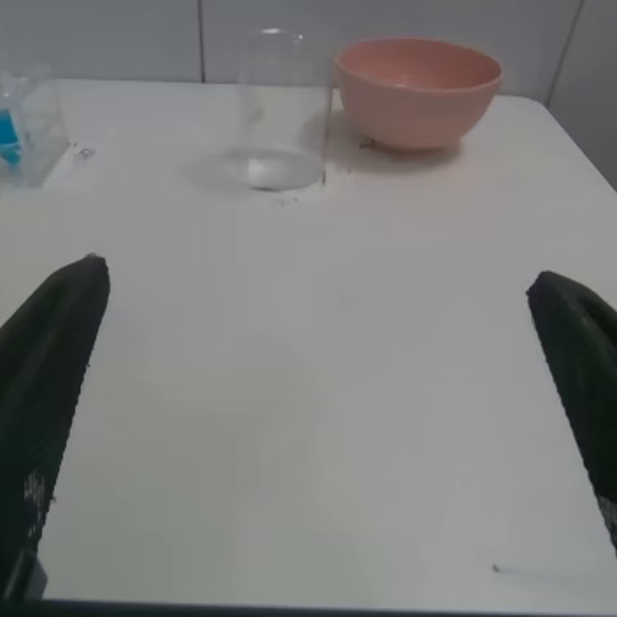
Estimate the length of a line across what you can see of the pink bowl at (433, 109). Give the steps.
Real span: about 12.6 cm
Edge pixels: (340, 94), (493, 94)
Span in pixels = 493 - 340 = 153 px
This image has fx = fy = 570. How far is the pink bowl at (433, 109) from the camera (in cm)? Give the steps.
Distance = focal length * real span / span in pixels = 570 * 12.6 / 153 = 46.9 cm
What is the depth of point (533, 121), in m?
0.595
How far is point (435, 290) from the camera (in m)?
0.377
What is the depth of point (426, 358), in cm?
32.9
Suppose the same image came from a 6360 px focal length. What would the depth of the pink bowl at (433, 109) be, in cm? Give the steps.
Distance = focal length * real span / span in pixels = 6360 * 12.6 / 153 = 523.8 cm
